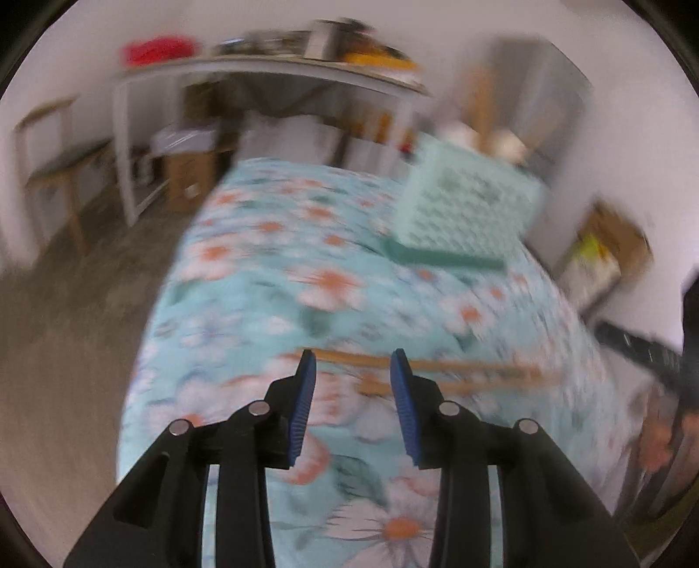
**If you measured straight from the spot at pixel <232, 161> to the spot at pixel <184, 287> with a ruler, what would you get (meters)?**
1.207

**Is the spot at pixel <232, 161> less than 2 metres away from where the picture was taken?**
Yes.

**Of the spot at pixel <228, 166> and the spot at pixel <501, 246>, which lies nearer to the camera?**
spot at pixel <501, 246>

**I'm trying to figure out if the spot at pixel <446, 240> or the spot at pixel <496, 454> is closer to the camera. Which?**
spot at pixel <496, 454>

